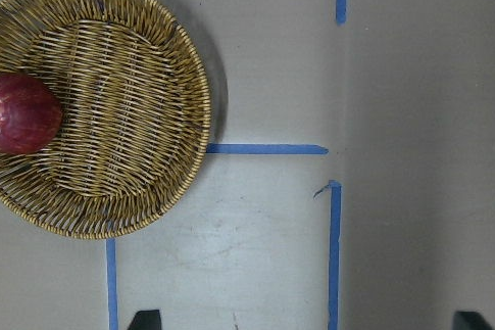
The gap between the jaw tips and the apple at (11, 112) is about 0.360 m.
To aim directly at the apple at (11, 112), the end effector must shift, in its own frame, up.
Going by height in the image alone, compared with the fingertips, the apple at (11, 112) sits higher.
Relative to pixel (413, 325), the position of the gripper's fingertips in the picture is higher.
